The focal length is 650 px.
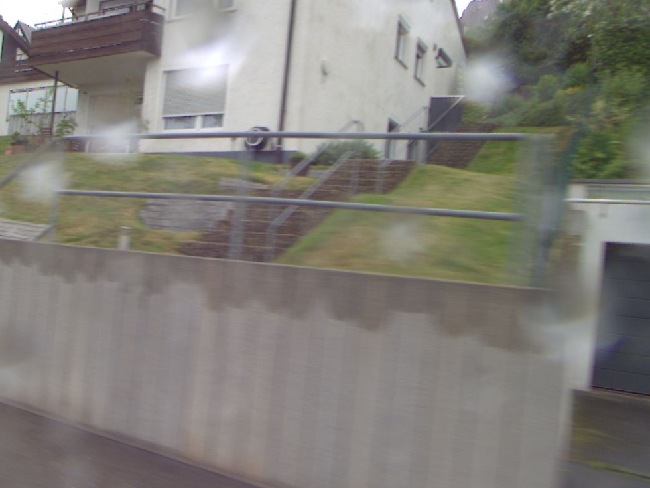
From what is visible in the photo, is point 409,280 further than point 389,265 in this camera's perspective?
No

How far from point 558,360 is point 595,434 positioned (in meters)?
3.78

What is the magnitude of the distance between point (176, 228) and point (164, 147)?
7252mm

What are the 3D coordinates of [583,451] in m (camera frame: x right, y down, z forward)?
(2.26, 1.80, 6.33)

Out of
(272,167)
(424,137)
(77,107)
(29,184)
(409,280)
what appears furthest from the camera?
(77,107)

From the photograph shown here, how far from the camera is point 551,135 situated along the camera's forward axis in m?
4.12

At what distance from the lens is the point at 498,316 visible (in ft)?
13.0

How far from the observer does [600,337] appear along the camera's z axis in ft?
35.0

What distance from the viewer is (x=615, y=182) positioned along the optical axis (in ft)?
34.6

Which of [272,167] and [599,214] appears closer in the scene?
[599,214]

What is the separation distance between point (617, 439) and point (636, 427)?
98 centimetres

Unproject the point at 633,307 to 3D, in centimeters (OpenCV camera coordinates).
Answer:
(441, 90, 1053)

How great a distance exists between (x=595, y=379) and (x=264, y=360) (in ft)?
25.1

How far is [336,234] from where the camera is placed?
7.10 m

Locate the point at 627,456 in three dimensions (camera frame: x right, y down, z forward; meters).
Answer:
(2.60, 1.81, 6.28)

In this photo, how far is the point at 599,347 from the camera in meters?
10.7

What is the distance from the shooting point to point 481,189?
10.0 meters

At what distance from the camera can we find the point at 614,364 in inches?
416

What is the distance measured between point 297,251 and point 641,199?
6053 millimetres

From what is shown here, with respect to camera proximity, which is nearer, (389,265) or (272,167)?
(389,265)

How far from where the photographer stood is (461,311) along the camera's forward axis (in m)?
4.06

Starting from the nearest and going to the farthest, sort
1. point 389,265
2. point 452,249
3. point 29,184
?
point 389,265, point 452,249, point 29,184

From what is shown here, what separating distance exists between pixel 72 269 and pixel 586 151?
849cm
